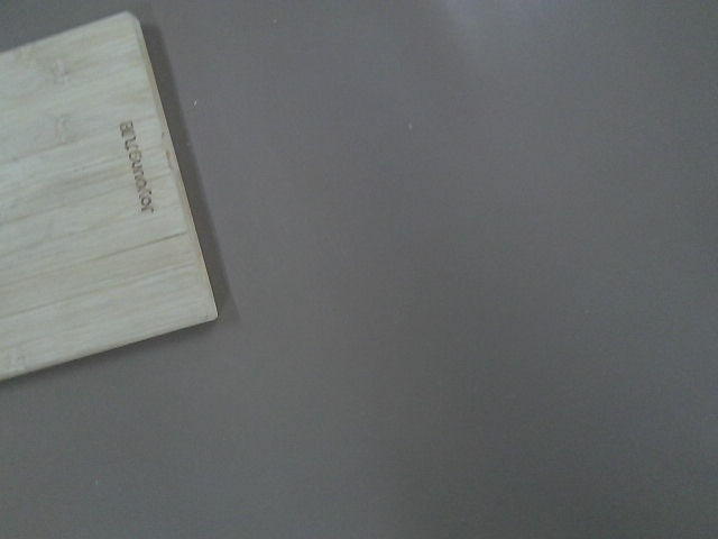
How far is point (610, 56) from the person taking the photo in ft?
1.215

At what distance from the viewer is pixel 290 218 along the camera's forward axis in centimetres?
37.9

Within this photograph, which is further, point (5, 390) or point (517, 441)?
point (5, 390)

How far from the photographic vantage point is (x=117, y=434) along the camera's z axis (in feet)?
1.238

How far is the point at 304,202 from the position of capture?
379mm

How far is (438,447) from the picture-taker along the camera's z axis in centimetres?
36.1

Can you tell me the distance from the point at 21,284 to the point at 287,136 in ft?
0.719

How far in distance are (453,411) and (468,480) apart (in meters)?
0.047

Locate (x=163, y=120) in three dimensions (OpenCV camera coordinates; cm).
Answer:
(-14.3, -11.1, 38.1)

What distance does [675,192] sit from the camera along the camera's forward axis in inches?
14.21

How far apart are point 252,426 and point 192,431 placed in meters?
0.044

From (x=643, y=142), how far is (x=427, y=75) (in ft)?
0.519

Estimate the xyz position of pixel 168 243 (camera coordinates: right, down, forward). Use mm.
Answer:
(-134, -21, 368)

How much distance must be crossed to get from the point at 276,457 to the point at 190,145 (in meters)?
0.236

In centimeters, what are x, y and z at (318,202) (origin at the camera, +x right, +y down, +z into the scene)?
(-3.0, -5.1, 37.8)

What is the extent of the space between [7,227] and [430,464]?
347mm

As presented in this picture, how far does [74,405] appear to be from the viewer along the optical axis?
381mm

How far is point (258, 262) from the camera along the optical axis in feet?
1.242

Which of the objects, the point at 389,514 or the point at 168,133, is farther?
the point at 168,133

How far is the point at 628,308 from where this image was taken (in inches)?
14.11
